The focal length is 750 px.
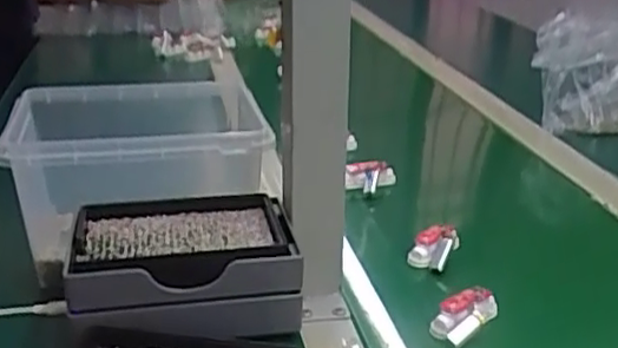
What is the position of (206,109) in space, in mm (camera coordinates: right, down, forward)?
(-104, -66, 773)

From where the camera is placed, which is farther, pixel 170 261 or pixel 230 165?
pixel 230 165

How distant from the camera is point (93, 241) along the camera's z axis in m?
0.526

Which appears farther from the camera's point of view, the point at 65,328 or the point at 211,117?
the point at 211,117

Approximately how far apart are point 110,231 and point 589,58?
2.151 ft

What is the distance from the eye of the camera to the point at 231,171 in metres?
0.557

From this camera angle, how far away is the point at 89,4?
1.982 metres

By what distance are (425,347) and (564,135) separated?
377 mm

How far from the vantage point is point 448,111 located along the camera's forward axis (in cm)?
240.4

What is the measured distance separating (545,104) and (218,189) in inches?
22.40

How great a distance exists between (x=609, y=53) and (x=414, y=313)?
1.621ft

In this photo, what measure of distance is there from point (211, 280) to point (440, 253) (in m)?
0.211

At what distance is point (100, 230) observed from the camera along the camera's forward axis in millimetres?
543

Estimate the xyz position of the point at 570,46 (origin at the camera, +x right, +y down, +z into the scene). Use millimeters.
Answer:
(336, -164, 956)

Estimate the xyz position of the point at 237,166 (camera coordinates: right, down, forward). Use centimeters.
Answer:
(-5.2, -0.5, 55.5)

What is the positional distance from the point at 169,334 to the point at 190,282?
0.036 meters

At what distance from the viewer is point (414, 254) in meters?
0.623

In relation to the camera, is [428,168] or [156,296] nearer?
[156,296]

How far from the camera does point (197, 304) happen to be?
49.0 centimetres

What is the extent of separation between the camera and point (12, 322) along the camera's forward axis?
502 millimetres

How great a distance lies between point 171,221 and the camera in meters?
0.558

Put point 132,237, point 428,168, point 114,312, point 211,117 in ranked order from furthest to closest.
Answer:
1. point 428,168
2. point 211,117
3. point 132,237
4. point 114,312

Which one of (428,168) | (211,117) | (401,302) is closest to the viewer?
(401,302)
